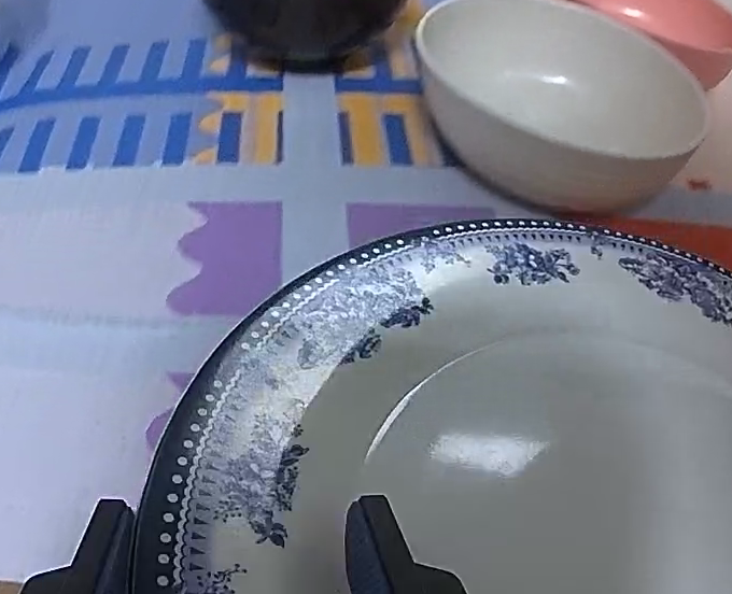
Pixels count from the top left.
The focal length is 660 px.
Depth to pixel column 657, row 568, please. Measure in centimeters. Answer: 14.3cm.
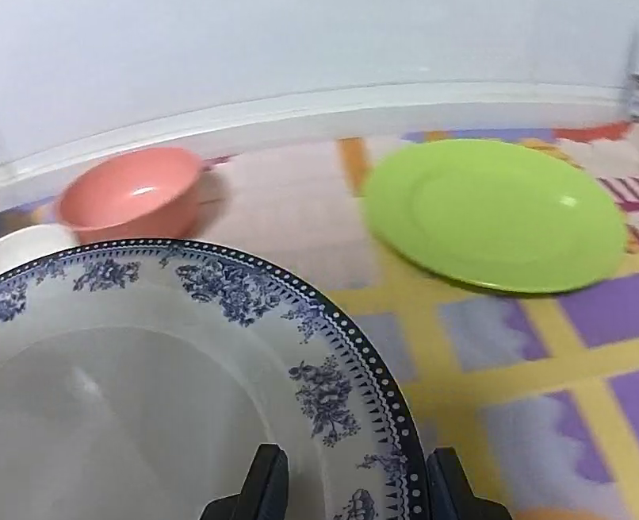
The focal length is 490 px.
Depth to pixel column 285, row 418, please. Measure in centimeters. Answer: 13.3cm.
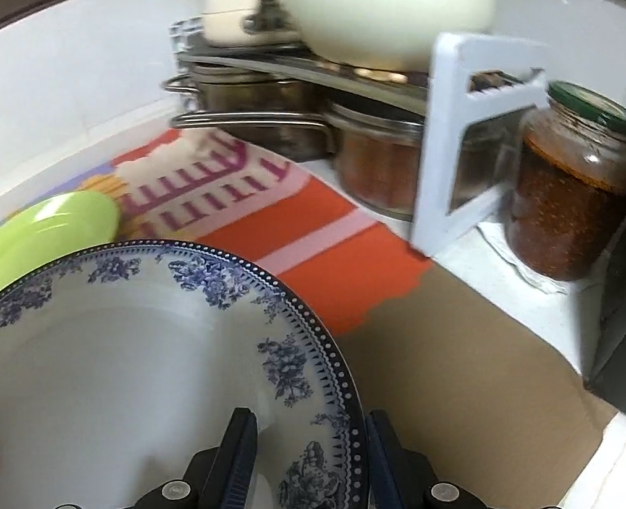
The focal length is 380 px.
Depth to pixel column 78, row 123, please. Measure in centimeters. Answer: 41.0cm.
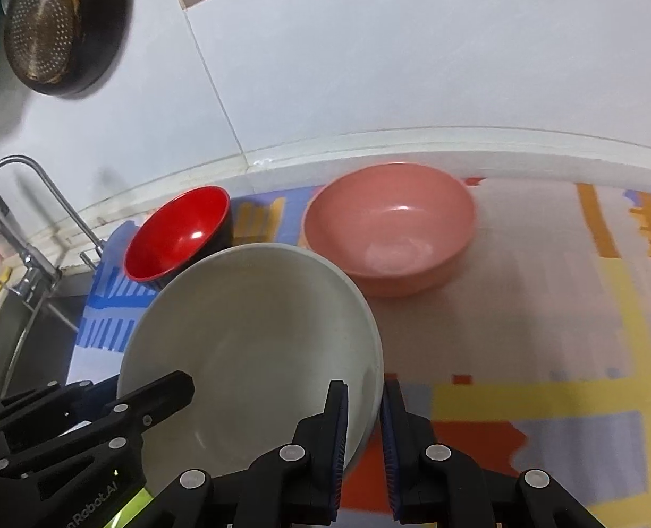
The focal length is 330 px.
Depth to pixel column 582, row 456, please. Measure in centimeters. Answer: 12.7cm.
